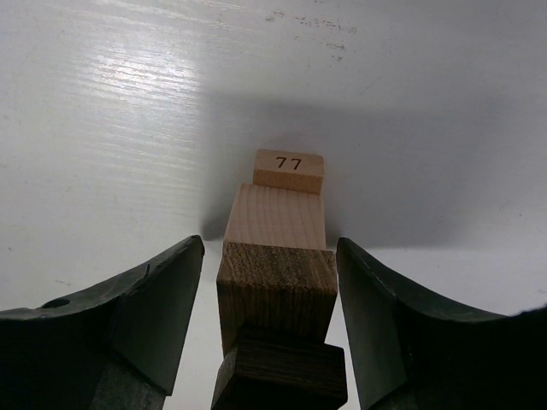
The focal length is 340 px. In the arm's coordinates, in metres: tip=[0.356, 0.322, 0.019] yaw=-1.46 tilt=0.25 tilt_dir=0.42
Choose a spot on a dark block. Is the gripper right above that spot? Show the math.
Dark block: at (282, 376)
Spot straight below the gripper: (269, 239)
Gap right in the image ≈ 0.011 m
Gap up in the image ≈ 0.020 m (measured parallel to the ground, though from here the point appears below the landing spot)
Image right, in the arm's axes = (cos(yaw), sin(yaw)) = (cos(-1.46), sin(-1.46)) = (0.111, -0.994)
Image up, in the arm's axes = (-sin(yaw), cos(yaw)) = (0.994, 0.111)
Move = gap right · image right + gap up · image up = 0.011 · (0.111, -0.994) + 0.020 · (0.994, 0.111) = (0.021, -0.009) m
New position = tip + move = (0.356, 0.322) + (0.021, -0.009) = (0.377, 0.313) m
Length of the move = √(0.021² + (-0.009)²) = 0.023 m
Lined up (within 0.02 m)? 0.023 ≥ 0.02, so no
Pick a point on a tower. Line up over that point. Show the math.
Tower: at (278, 286)
Spot straight below the gripper: (269, 239)
Gap right in the image ≈ 0.009 m
Gap up in the image ≈ 0.039 m (measured parallel to the ground, though from here the point appears below the landing spot)
Image right, in the arm's axes = (cos(yaw), sin(yaw)) = (cos(-1.46), sin(-1.46)) = (0.111, -0.994)
Image up, in the arm's axes = (-sin(yaw), cos(yaw)) = (0.994, 0.111)
Move = gap right · image right + gap up · image up = 0.009 · (0.111, -0.994) + 0.039 · (0.994, 0.111) = (0.040, -0.005) m
New position = tip + move = (0.356, 0.322) + (0.040, -0.005) = (0.396, 0.317) m
Length of the move = √(0.040² + (-0.005)²) = 0.040 m
Lined up to begin with (within 0.02 m)? 0.040 ≥ 0.02, so no
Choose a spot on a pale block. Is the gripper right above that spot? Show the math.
Pale block: at (275, 218)
Spot straight below the gripper: (269, 239)
Gap right in the image ≈ 0.006 m
Gap up in the image ≈ 0.040 m
Image right, in the arm's axes = (cos(yaw), sin(yaw)) = (cos(-1.46), sin(-1.46)) = (0.111, -0.994)
Image up, in the arm's axes = (-sin(yaw), cos(yaw)) = (0.994, 0.111)
Move = gap right · image right + gap up · image up = 0.006 · (0.111, -0.994) + 0.040 · (0.994, 0.111) = (0.040, -0.002) m
New position = tip + move = (0.356, 0.322) + (0.040, -0.002) = (0.396, 0.320) m
Length of the move = √(0.040² + (-0.002)²) = 0.040 m
Lined up (within 0.02 m)? 0.040 ≥ 0.02, so no
